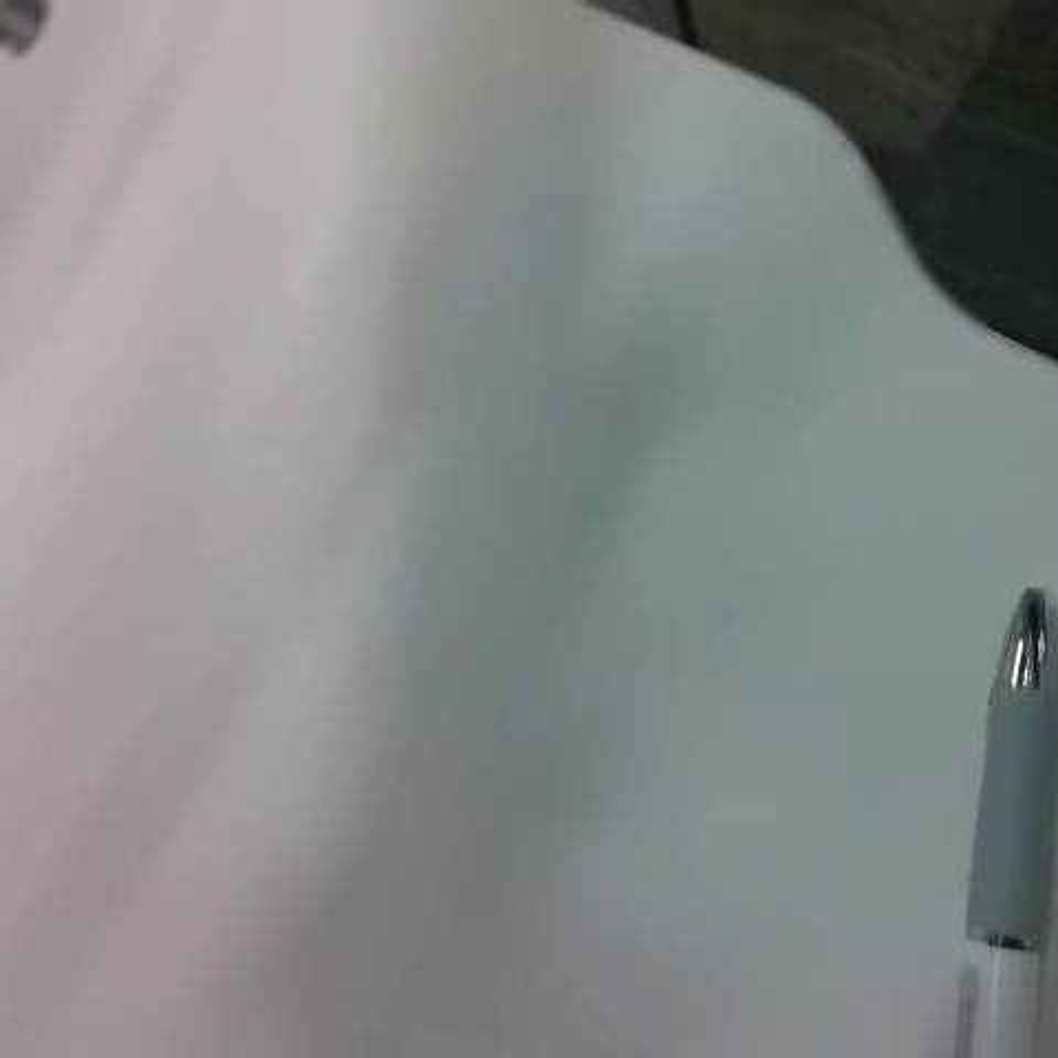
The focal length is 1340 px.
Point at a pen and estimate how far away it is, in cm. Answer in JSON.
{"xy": [1010, 869], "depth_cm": 21.6}
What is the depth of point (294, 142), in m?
0.322
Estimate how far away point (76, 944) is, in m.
0.301
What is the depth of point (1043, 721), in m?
0.220
